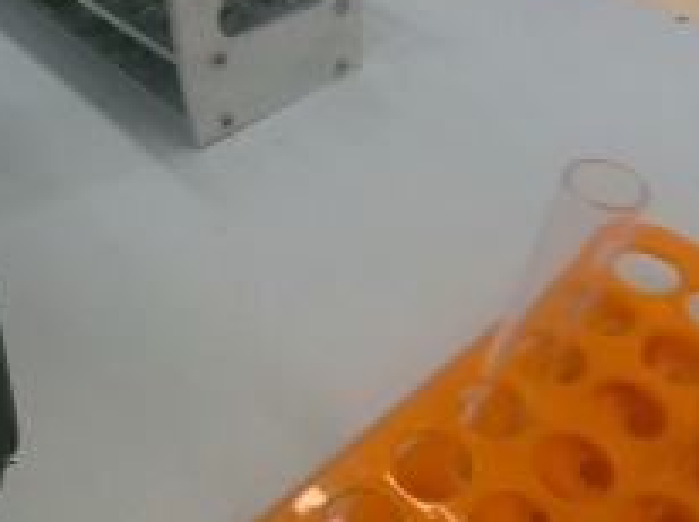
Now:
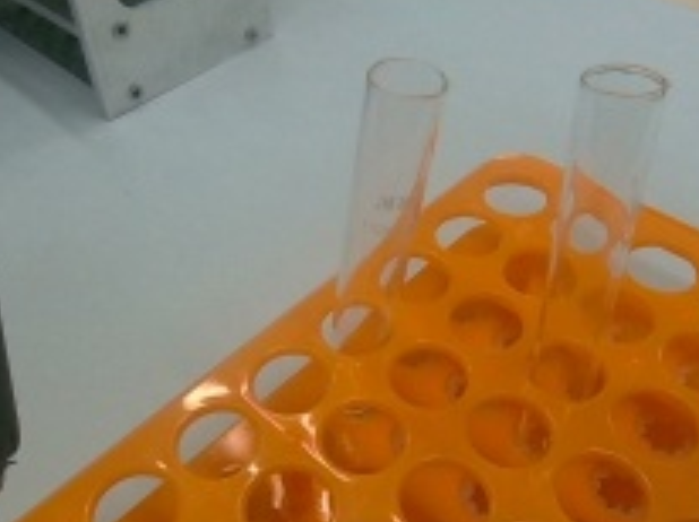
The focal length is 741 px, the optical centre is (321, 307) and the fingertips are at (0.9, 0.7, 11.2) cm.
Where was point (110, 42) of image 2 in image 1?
[207, 71]
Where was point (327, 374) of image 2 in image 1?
[467, 457]
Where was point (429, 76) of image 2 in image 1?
[629, 183]
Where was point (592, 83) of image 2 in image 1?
out of view
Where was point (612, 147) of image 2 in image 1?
out of view
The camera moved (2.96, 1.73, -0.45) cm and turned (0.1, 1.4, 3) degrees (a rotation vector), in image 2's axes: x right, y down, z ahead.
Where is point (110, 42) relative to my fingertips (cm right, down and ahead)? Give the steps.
In image 1: (207, 71)
Lens distortion: small
Without the rotation = (207, 71) rotated by (-0.1, -1.4, -3) degrees = (176, 78)
Parallax in x = 176 - 110 = 66 px
Pixels from centre = 176 - 321 = -145 px
Depth = (focal length * move right - pixels from centre * move ahead) / parallax = (741 * 2.96 - (-145) * (-0.45)) / 66 = (2193.36 - 65.25) / 66 = 2128.11 / 66 = 32.2 cm
Right of the camera = (x - centre x) * depth / focal length = (110 - 321) * 32.2 / 741 = -9.2 cm
Down from the camera = (y - centre y) * depth / focal length = (42 - 307) * 32.2 / 741 = -11.5 cm
Offset = (right, down, depth) - fingertips = (-9.2, -11.5, 32.2) - (0.9, 0.7, 11.2) = (-10.1, -12.2, 21.0) cm
Is that point where the fingertips would close? no
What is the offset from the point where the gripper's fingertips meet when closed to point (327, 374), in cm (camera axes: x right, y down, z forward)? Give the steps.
In image 1: (467, 457)
Lens distortion: small
Without the rotation = (467, 457) rotated by (-0.1, -1.4, -3) degrees = (456, 450)
Parallax in x = 456 - 327 = 129 px
Pixels from centre = 456 - 321 = 135 px
Depth = (focal length * move right - pixels from centre * move ahead) / parallax = (741 * 2.96 - 135 * (-0.45)) / 129 = (2193.36 - (-60.75)) / 129 = 2254.11 / 129 = 17.5 cm
Right of the camera = (x - centre x) * depth / focal length = (327 - 321) * 17.5 / 741 = 0.1 cm
Down from the camera = (y - centre y) * depth / focal length = (374 - 307) * 17.5 / 741 = 1.6 cm
Offset = (right, down, depth) - fingertips = (0.1, 1.6, 17.5) - (0.9, 0.7, 11.2) = (-0.8, 0.9, 6.3) cm
Is that point where the fingertips would close? no
